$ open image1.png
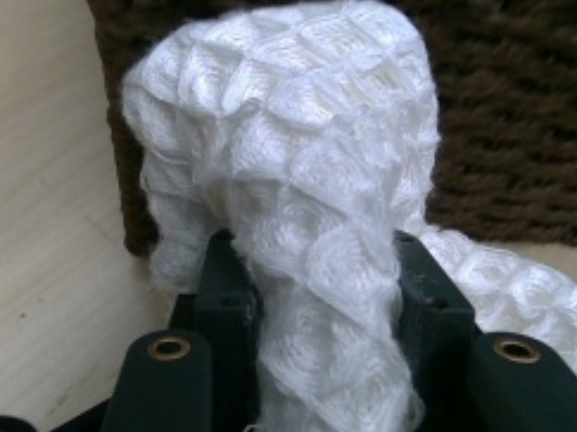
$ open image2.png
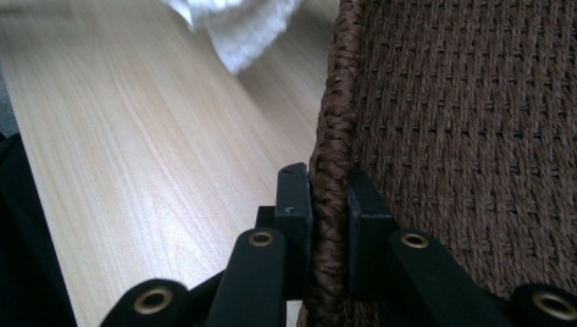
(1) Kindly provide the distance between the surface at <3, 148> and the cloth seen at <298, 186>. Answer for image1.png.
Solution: 7.2 in.
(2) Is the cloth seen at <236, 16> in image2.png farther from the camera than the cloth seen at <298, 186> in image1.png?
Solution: Yes.
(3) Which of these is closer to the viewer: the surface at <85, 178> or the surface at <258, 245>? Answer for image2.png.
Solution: The surface at <258, 245>.
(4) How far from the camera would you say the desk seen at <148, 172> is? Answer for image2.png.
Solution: 8.6 in.
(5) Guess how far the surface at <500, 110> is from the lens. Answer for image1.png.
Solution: 6.0 in.
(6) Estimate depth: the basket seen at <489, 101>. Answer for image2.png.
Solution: 7.5 in.
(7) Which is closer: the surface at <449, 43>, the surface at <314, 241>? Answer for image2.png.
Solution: The surface at <314, 241>.
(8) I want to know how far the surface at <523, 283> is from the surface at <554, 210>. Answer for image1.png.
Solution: 4.8 in.
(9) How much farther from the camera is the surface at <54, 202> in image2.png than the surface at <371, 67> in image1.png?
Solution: 4.8 in.
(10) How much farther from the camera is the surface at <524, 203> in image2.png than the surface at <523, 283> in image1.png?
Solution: 2.7 in.
